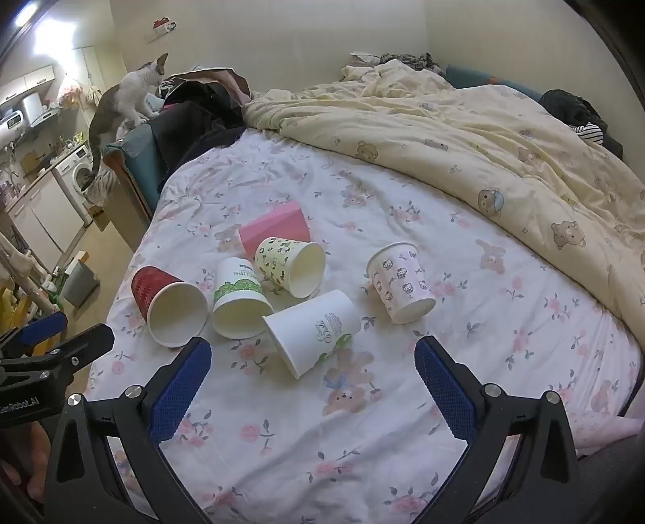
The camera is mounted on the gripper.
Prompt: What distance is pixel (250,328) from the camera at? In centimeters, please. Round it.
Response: Around 29 centimeters.

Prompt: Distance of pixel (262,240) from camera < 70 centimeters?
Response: Yes.

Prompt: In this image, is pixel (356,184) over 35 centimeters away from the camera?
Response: Yes.

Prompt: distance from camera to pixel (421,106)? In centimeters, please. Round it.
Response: Close to 65 centimeters.

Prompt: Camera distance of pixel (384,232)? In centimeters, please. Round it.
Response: I'd estimate 37 centimeters.

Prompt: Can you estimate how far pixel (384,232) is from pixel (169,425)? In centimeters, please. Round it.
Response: Approximately 37 centimeters.

